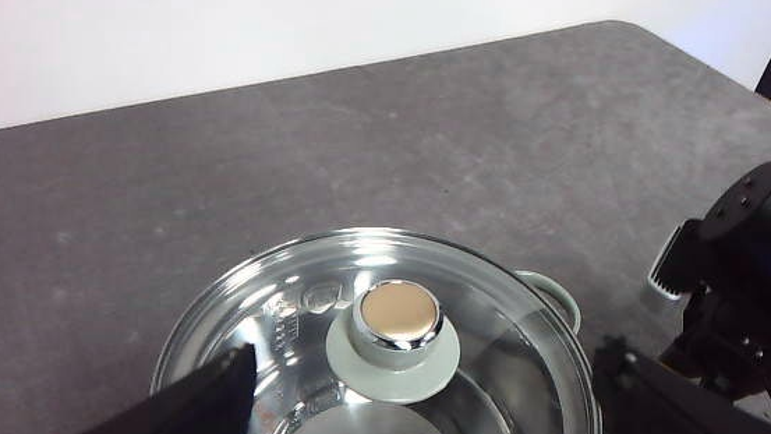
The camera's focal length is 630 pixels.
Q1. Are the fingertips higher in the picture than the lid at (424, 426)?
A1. Yes

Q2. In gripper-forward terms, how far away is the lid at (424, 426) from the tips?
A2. About 265 millimetres

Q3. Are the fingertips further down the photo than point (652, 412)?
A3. No

